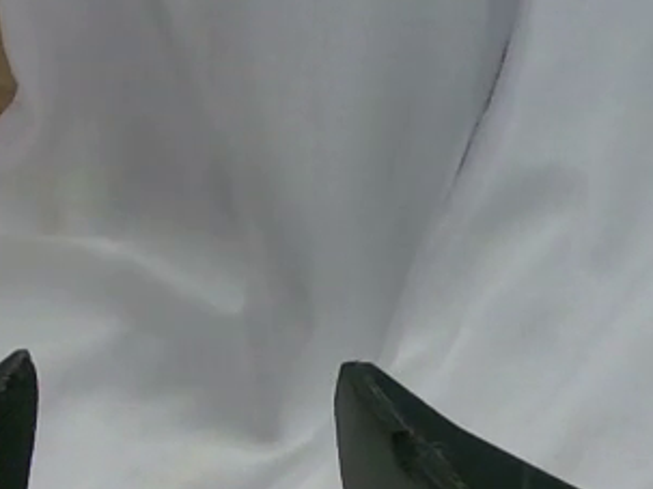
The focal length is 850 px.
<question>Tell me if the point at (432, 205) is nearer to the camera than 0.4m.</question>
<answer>yes</answer>
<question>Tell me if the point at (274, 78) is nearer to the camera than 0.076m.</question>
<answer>no</answer>
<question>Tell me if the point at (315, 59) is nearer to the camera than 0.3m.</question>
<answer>yes</answer>
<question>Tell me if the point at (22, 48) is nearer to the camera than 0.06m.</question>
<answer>no</answer>
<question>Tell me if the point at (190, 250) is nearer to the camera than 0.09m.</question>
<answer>no</answer>
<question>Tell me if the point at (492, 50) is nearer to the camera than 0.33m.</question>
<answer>yes</answer>
